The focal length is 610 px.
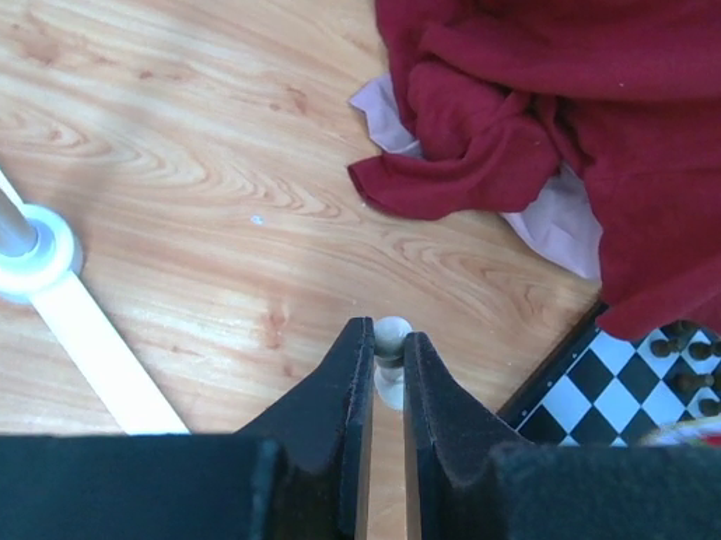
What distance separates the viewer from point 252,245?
0.439 metres

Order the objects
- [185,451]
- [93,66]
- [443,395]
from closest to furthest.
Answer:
[185,451], [443,395], [93,66]

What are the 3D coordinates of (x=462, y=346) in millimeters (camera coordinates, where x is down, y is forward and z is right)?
(58, 461, 79)

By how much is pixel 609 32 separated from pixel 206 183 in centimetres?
29.2

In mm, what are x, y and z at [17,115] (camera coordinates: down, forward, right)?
(-105, 419, -232)

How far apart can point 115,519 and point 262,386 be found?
1.288 ft

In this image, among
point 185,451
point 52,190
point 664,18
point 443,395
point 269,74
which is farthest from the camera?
point 269,74

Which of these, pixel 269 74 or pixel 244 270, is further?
pixel 269 74

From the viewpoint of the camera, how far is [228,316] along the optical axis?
42.1 centimetres

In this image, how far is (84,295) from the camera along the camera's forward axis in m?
0.381

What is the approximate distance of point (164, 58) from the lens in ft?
1.499

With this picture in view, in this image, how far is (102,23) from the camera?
45.1 centimetres

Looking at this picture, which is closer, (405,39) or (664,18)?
(664,18)

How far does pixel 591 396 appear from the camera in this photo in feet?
1.511

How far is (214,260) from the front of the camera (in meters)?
0.429

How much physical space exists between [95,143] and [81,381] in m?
0.163

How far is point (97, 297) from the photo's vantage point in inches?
15.85

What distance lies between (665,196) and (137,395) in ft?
1.129

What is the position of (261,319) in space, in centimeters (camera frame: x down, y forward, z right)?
(3.5, 42.7, -6.9)

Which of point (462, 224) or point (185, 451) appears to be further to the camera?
point (462, 224)

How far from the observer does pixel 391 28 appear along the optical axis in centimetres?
49.8

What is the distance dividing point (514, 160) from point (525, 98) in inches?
1.78

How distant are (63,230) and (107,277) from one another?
0.141 feet
